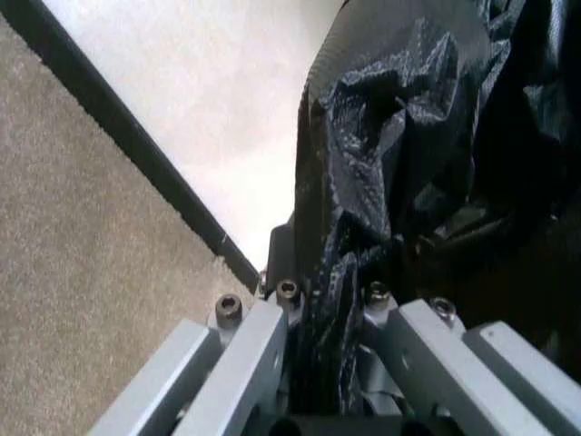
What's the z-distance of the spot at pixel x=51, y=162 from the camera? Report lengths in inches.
The depth is 14.0 inches.
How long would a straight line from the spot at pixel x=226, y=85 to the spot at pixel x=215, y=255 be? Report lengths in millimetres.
Around 322 millimetres, point to point.
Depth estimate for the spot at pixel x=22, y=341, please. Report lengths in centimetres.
30.5 centimetres or so.
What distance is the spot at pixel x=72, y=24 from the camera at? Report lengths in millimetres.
That's 337 millimetres.
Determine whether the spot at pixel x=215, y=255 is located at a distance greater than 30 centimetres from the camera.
Yep
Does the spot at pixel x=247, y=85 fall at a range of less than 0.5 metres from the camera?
Yep
